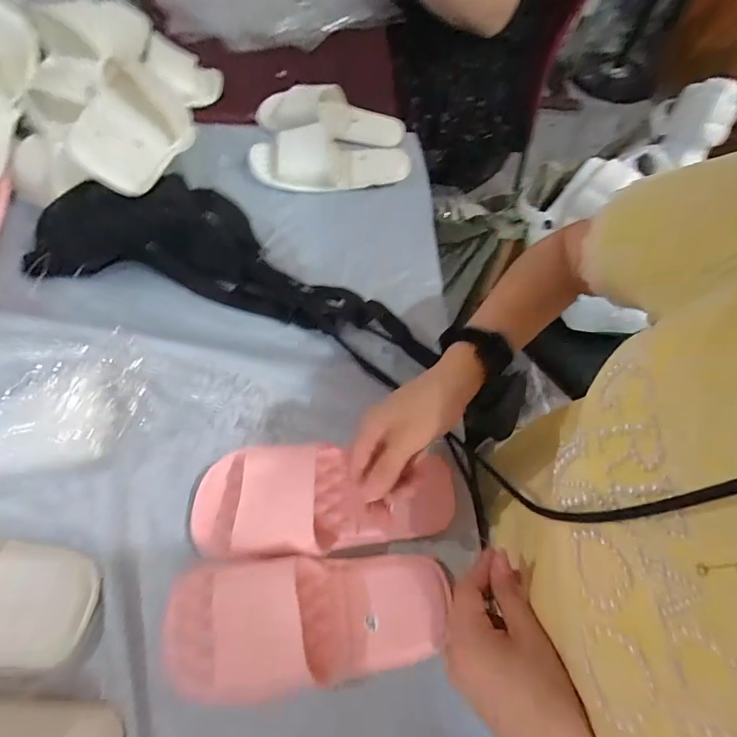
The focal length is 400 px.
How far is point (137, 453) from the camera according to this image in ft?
1.25

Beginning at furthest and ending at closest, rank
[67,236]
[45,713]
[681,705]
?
[67,236] → [45,713] → [681,705]

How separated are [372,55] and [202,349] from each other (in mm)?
793

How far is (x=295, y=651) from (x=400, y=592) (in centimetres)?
9.5

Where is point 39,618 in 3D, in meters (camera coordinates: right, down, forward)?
(-0.261, 0.199, 0.316)

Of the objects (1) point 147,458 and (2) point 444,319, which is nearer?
(1) point 147,458

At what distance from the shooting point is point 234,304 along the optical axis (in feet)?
1.60

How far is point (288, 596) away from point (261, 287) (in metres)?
0.33

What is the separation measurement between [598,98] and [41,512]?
2.59m

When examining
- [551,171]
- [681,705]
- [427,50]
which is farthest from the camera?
[427,50]

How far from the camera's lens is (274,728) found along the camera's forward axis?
0.37 metres

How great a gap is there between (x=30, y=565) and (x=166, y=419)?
0.16 m

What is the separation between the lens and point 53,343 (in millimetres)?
426

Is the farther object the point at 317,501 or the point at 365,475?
the point at 317,501

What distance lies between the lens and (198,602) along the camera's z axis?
0.33 meters

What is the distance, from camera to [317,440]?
0.40 meters

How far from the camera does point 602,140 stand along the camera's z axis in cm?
194.1

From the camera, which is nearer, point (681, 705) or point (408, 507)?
point (681, 705)

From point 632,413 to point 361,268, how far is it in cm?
37.0

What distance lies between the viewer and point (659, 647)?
0.18 meters

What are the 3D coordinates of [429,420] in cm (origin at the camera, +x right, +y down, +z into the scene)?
(4.8, 4.1, 31.3)

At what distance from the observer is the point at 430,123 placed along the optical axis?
1.00 meters

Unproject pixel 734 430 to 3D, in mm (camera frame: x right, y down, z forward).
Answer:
(163, 28, 177)
